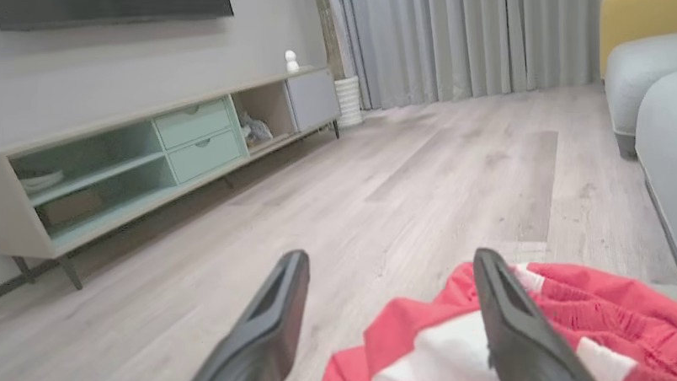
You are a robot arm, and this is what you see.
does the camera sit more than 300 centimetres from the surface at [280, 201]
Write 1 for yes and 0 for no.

0

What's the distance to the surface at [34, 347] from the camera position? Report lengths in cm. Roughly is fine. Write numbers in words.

One hundred twenty-one centimetres

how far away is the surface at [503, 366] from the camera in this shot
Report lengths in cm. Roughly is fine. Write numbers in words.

Eight centimetres

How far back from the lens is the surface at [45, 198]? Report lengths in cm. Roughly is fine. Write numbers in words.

One hundred forty-nine centimetres

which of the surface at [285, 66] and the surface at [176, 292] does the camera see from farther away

The surface at [285, 66]

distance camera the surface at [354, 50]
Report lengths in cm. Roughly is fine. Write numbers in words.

Three hundred eighty-six centimetres

